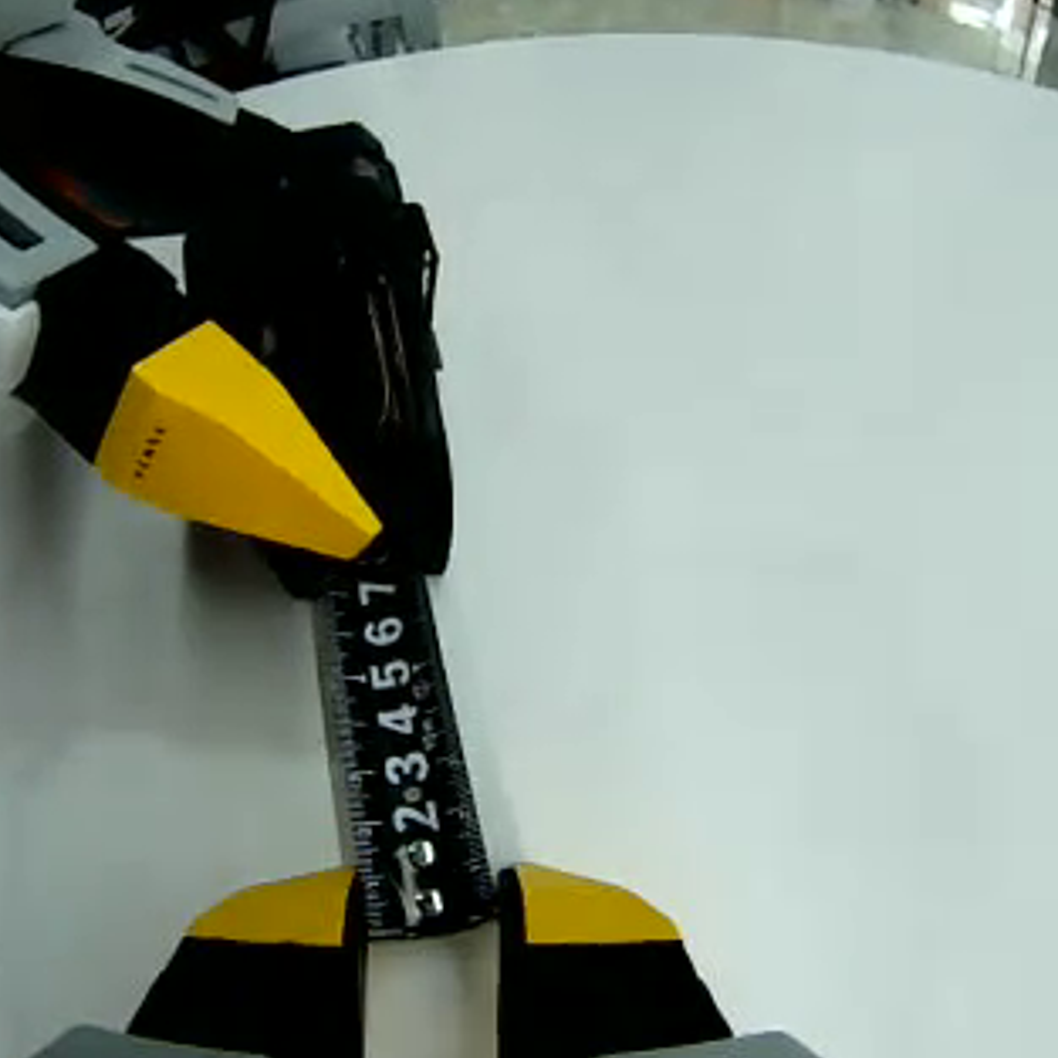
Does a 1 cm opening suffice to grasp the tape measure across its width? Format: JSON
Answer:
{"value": false}
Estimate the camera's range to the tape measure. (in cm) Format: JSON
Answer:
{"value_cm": 11.7}
